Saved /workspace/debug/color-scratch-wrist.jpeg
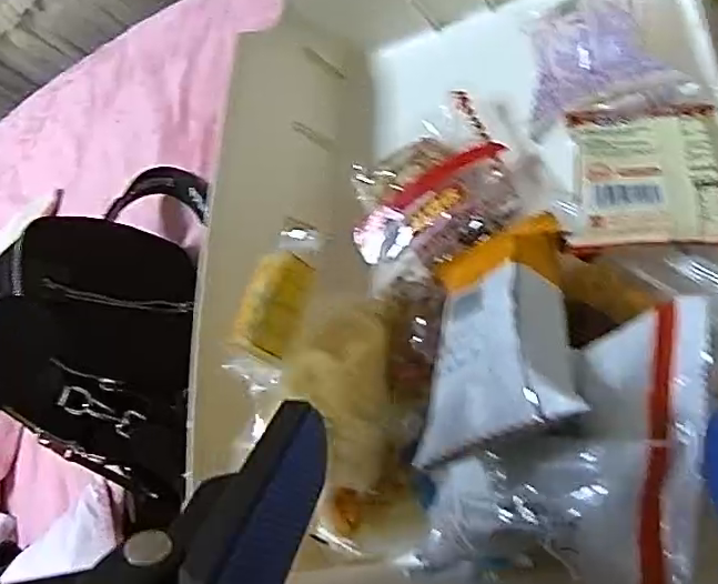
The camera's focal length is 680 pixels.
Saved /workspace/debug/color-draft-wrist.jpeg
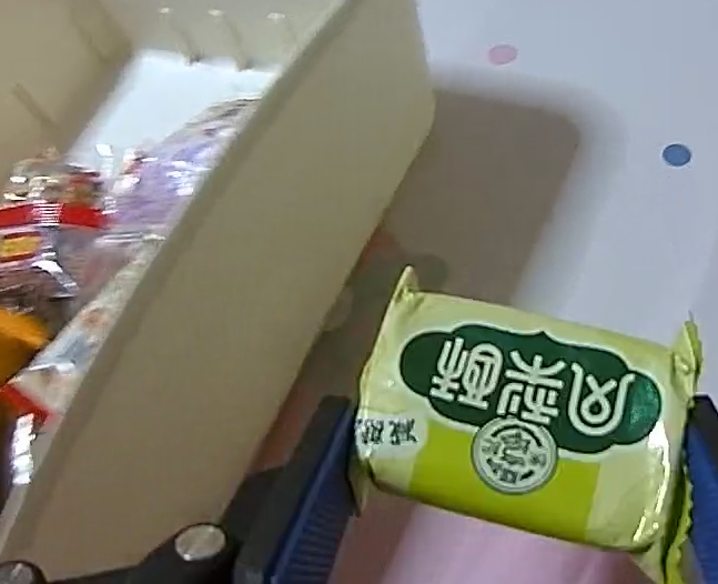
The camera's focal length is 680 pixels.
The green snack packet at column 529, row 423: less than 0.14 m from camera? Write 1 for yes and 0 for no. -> 1
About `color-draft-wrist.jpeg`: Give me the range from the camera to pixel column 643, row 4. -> approx. 0.257 m
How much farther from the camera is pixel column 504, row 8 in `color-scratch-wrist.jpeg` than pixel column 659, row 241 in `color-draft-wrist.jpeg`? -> 0.153 m
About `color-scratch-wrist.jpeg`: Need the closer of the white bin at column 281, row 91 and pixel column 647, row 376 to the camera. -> pixel column 647, row 376
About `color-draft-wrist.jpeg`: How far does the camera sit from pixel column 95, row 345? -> approx. 0.137 m
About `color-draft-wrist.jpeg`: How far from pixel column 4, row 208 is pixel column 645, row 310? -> approx. 0.263 m
